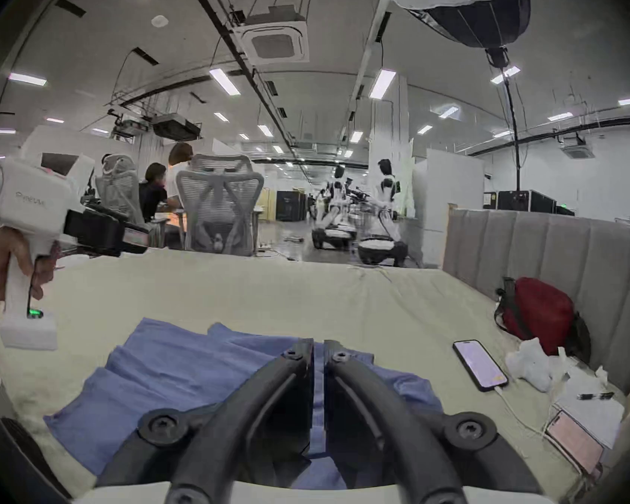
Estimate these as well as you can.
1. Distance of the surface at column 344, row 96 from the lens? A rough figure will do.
5.6 m
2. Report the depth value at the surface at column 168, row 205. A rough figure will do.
1.6 m
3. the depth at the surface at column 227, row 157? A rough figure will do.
1.0 m
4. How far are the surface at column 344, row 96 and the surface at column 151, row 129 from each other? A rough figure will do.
6.5 m
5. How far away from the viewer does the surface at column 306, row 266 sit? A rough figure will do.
1.0 m
